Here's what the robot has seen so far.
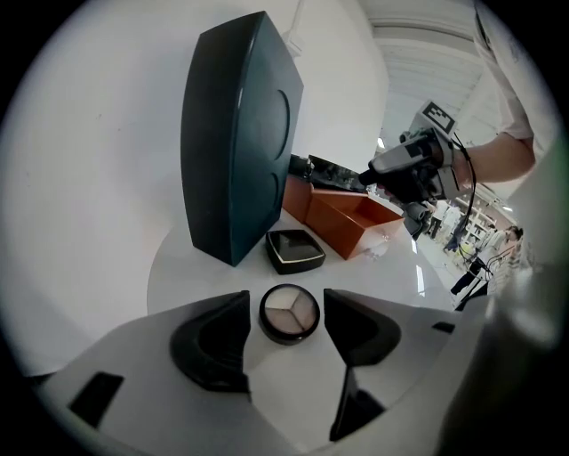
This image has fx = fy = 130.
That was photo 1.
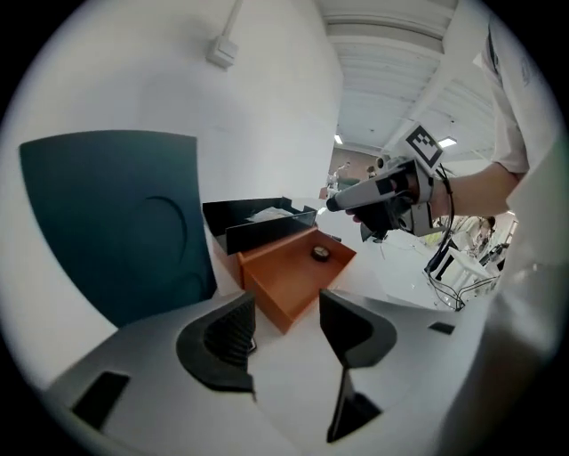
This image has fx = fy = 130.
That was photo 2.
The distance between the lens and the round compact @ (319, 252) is 335 millimetres.
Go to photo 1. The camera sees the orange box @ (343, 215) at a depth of 188 millimetres.
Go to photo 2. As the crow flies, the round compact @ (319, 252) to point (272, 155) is 565 millimetres.
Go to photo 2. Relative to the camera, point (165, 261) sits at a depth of 100 millimetres.
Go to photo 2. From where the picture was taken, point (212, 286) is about 201 millimetres away.
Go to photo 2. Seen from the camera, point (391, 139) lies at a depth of 2845 millimetres.
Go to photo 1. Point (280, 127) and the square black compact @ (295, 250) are 148 millimetres apart.
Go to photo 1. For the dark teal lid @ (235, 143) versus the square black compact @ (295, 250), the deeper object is the square black compact.
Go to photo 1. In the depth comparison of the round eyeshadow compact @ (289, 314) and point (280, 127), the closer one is the round eyeshadow compact @ (289, 314).
